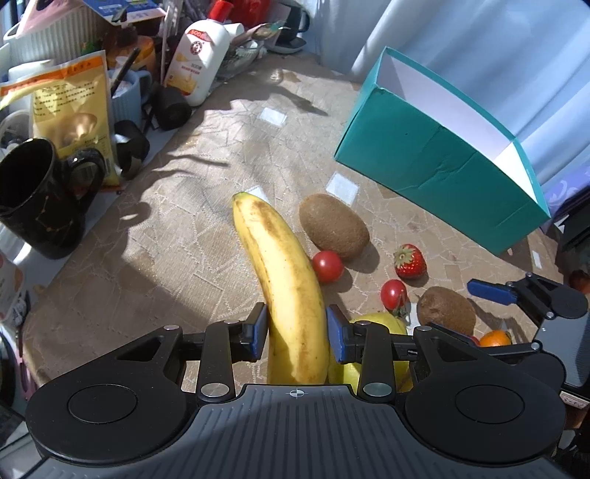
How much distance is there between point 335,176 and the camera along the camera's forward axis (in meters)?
0.30

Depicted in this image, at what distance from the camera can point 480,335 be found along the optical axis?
10.09 inches

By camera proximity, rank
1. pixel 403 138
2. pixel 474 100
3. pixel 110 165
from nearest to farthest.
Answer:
pixel 110 165, pixel 403 138, pixel 474 100

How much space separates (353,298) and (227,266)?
0.365ft

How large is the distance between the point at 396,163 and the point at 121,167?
0.967ft

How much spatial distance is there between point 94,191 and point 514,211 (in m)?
0.45

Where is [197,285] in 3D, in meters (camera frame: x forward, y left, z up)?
(0.202, 0.076, -0.032)

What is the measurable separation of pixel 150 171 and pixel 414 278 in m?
0.29

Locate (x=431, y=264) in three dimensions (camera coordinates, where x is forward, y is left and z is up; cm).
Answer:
(28.3, -15.3, -2.3)

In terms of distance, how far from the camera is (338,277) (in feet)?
0.74

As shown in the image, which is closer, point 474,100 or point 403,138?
point 403,138

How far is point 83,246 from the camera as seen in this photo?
193 millimetres

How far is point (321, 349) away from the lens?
0.417 ft

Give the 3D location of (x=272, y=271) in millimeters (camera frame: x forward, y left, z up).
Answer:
(146, 12, -15)

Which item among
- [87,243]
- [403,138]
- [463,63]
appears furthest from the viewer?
[463,63]

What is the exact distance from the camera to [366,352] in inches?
3.19

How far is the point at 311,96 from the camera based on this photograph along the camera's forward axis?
37.6 cm

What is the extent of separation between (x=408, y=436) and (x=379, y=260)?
0.23 metres

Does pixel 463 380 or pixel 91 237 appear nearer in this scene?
pixel 463 380

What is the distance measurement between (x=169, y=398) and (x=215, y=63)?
14.11 inches

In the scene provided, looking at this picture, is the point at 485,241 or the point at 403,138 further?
the point at 485,241

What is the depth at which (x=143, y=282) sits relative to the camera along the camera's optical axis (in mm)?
190

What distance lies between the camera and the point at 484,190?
26.3 cm
